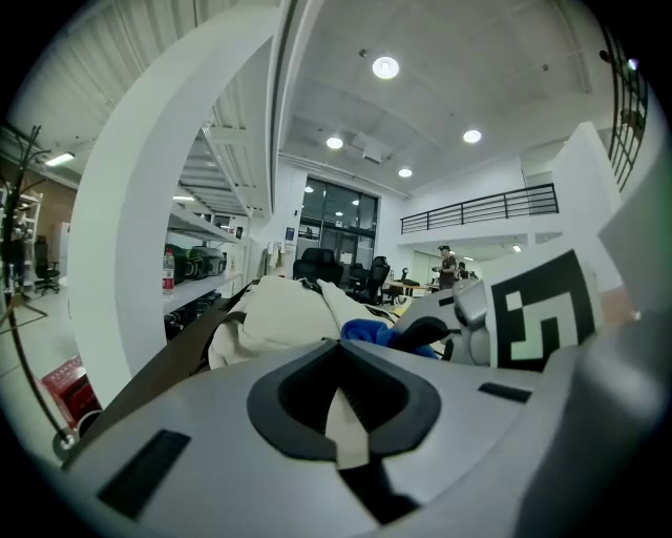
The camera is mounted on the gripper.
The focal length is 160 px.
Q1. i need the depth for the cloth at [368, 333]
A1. 0.5 ft

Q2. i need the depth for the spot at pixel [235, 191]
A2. 4.1 ft

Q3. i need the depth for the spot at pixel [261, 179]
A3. 8.3 ft

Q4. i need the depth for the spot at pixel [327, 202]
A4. 20.6 ft

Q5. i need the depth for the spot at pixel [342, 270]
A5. 5.2 ft

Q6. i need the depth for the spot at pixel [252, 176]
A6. 9.3 ft

